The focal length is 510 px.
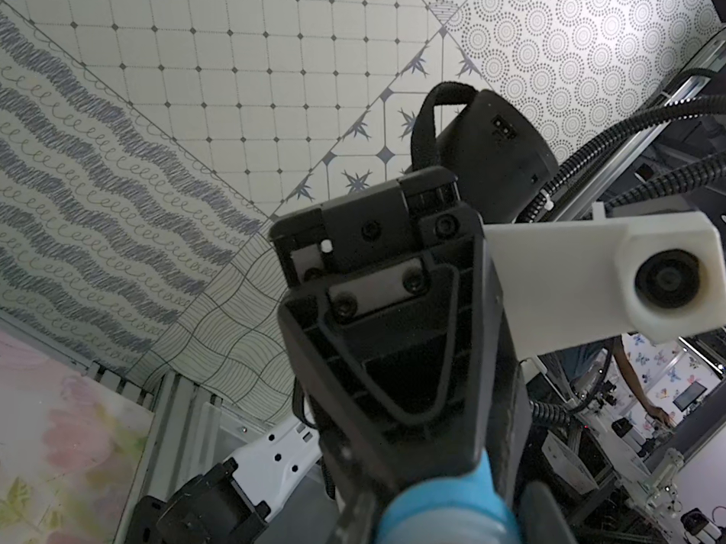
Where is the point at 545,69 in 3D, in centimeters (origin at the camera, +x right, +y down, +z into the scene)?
(26.5, -27.4, 69.0)

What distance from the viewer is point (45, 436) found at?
607 millimetres

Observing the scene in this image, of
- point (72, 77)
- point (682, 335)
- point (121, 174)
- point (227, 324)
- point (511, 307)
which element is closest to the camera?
point (682, 335)

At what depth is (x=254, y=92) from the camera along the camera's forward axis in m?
0.662

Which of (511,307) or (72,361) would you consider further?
(72,361)

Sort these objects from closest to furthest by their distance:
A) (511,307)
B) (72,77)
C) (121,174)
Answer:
(511,307)
(72,77)
(121,174)

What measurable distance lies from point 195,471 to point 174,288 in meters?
0.226

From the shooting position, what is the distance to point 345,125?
0.690 m

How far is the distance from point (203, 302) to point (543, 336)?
661mm

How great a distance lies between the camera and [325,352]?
14.3 cm

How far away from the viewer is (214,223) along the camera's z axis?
2.400ft

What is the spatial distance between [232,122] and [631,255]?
0.603 m

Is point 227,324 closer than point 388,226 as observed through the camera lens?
No

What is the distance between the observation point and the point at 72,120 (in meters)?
0.661

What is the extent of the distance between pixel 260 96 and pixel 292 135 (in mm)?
59

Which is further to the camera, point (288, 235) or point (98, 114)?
point (98, 114)

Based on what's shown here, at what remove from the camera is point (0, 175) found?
2.240 feet

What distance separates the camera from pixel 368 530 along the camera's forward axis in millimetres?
85

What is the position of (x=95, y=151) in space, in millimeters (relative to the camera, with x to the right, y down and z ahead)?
(-315, -140, 678)

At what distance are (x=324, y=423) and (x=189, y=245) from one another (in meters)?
0.630

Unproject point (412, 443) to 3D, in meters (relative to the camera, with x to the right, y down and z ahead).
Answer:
(0.010, 0.030, 0.101)

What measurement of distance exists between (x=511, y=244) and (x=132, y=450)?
0.618 metres

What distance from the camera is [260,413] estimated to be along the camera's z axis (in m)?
0.878
